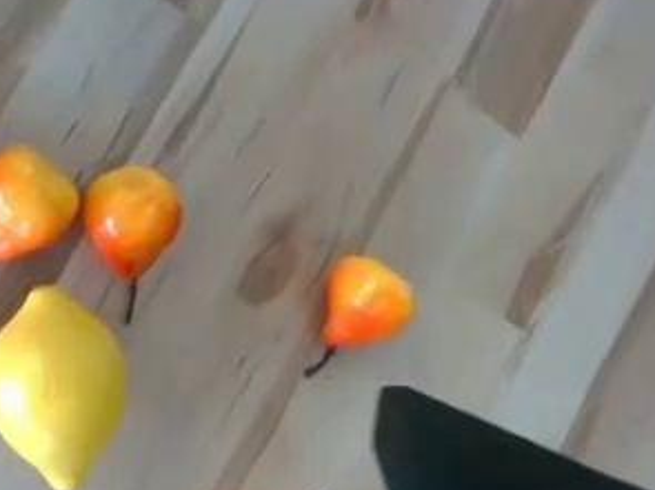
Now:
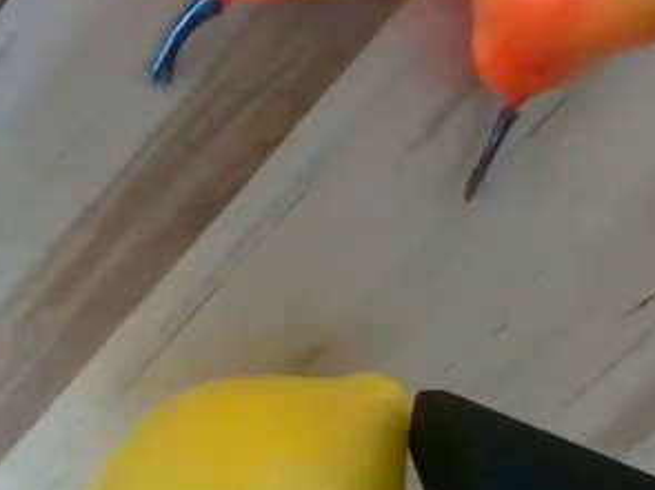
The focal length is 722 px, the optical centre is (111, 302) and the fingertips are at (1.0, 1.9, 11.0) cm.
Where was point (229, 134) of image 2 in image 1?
[9, 317]
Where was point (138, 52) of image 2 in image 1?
out of view
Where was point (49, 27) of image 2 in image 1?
out of view
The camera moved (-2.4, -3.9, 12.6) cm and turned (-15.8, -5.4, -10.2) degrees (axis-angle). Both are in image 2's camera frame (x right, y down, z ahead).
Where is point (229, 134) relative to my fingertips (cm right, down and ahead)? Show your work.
Match in image 1: (9, 317)
Lens distortion: small
Corrected for the turn = (9, 317) rotated by (15.8, 5.4, 10.2) degrees = (92, 103)
Disparity in x = 92 - 229 = -137 px
Pixels from centre = 92 - 111 = -19 px
Depth = (focal length × move right - pixels from centre × move ahead) / disparity = (722 × (-2.4) - (-19) × 12.6) / (-137) = (-1732.8 - (-239.4)) / (-137) = -1493.4 / (-137) = 10.9 cm
Right of the camera = (x - centre x) × depth / focal length = (229 - 111) × 10.9 / 722 = 1.8 cm
Down from the camera = (y - centre y) × depth / focal length = (134 - 302) × 10.9 / 722 = -2.5 cm
Offset = (right, down, depth) - fingertips = (1.8, -2.5, 10.9) - (1.0, 1.9, 11.0) = (0.8, -4.4, -0.1) cm
Would closing now pinch that exact spot? no
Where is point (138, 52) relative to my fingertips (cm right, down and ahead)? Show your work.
Match in image 1: out of view, so can't triangulate
Depth ≈ 10.3 cm
Right of the camera = (x - centre x) × depth / focal length = (138 - 111) × 10.3 / 722 = 0.4 cm
Down from the camera = (y - centre y) × depth / focal length = (52 - 302) × 10.3 / 722 = -3.6 cm
Offset = (right, down, depth) - fingertips = (0.4, -3.6, 10.3) - (1.0, 1.9, 11.0) = (-0.6, -5.5, -0.7) cm
Would closing now pinch that exact spot? no
